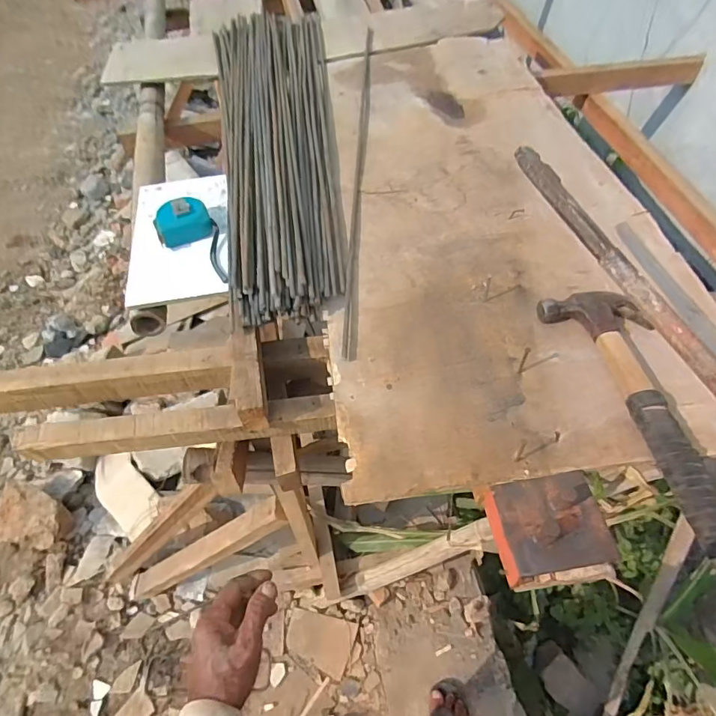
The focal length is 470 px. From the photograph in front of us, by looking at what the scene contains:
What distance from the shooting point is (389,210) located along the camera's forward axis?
73.6 centimetres

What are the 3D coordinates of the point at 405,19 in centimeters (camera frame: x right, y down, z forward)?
(11.6, -82.4, 113.6)

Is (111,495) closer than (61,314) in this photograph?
Yes

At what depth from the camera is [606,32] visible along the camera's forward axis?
1.49 metres

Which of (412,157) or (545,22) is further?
(545,22)

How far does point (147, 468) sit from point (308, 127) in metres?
1.09

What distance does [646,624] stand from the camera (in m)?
1.19

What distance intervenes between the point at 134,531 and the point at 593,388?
1343mm

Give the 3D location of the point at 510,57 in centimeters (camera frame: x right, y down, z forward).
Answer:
(32.7, -64.6, 100.3)

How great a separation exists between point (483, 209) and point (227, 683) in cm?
68.7

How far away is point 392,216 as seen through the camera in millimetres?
729

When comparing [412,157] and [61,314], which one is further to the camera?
[61,314]

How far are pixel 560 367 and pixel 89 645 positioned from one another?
142.9cm

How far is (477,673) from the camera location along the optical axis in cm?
121.8

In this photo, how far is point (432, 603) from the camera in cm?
130.5

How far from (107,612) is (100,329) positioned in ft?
3.59

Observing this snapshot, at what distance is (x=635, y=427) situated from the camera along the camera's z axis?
0.50 m

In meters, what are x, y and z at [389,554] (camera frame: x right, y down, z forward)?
(0.086, 0.542, 1.289)

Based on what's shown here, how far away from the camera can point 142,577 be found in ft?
4.36

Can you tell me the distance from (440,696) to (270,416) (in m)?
1.00

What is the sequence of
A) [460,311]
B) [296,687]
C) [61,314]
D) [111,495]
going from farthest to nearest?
[61,314] > [111,495] > [296,687] > [460,311]

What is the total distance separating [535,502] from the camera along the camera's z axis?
1.556ft

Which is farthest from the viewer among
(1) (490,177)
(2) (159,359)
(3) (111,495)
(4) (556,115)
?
(3) (111,495)
